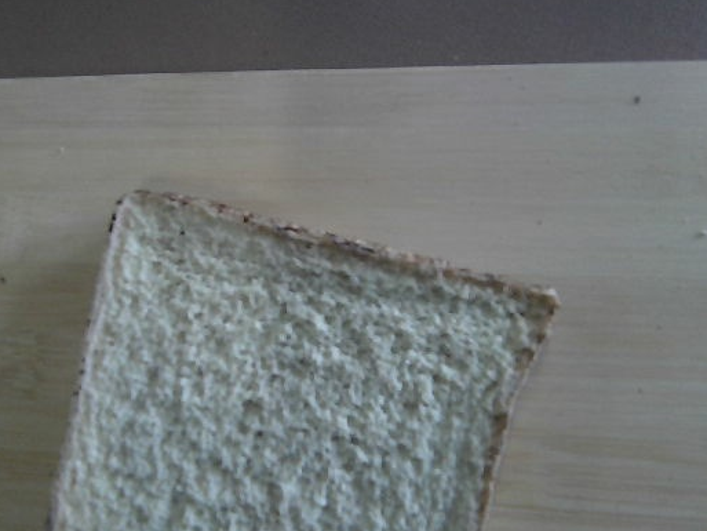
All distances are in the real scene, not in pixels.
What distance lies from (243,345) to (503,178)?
8.0cm

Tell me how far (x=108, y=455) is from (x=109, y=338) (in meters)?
0.03

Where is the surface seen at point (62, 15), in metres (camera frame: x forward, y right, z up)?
(0.193, -0.090, 0.077)

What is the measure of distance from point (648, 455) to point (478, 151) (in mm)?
86

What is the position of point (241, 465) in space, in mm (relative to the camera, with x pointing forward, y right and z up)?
(163, -29, -52)

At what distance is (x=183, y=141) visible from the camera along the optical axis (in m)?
0.17

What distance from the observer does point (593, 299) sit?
0.16m

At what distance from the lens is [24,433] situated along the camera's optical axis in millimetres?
170

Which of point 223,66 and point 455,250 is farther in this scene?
point 223,66

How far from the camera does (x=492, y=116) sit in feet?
0.55

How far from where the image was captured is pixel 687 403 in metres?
0.16

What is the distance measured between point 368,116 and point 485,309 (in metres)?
0.06

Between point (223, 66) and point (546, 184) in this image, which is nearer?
point (546, 184)

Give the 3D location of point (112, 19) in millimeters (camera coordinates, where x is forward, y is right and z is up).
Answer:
(191, -74, 75)

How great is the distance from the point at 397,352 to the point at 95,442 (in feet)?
0.27

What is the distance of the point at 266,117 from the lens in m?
0.17

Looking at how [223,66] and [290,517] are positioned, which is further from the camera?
[223,66]

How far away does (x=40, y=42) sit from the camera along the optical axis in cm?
19.3

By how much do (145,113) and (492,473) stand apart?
13.4 centimetres

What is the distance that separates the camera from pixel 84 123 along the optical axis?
0.585 feet

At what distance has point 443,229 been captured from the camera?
0.17 m
